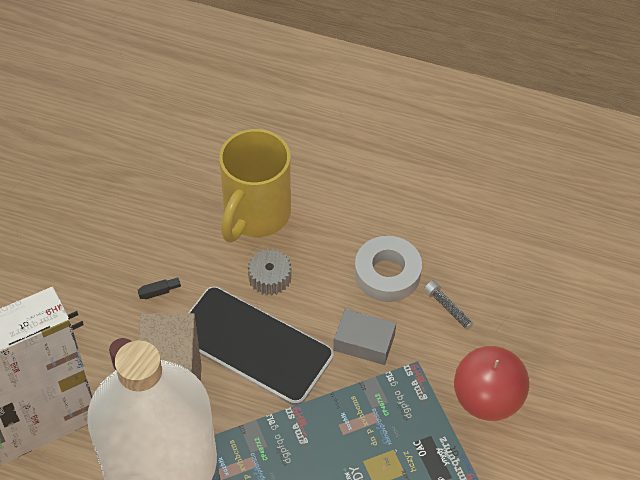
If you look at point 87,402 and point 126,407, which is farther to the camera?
point 87,402

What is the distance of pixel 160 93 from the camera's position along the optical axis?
4.569 ft

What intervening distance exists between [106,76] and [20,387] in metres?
0.456

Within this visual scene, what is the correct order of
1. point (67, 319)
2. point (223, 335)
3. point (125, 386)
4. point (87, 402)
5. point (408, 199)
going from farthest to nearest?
1. point (408, 199)
2. point (223, 335)
3. point (87, 402)
4. point (67, 319)
5. point (125, 386)

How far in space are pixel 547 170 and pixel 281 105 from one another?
0.292m

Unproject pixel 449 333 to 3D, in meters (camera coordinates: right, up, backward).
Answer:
(0.124, -0.089, -1.227)

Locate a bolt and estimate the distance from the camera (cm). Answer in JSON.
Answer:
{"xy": [447, 303], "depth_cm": 123.2}

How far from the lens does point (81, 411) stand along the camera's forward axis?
1143 millimetres

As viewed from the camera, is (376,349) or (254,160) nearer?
(376,349)

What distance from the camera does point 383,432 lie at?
115.1 centimetres

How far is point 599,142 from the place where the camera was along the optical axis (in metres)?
1.361

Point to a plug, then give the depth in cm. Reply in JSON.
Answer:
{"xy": [158, 288], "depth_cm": 123.8}

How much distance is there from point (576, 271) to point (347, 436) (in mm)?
296

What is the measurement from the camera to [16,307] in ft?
3.380

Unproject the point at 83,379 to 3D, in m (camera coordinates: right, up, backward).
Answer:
(-0.203, -0.120, -1.104)

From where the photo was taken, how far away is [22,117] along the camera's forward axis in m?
1.372

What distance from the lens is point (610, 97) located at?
8.158ft

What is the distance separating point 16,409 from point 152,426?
254 mm

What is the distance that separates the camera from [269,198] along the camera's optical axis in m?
1.238
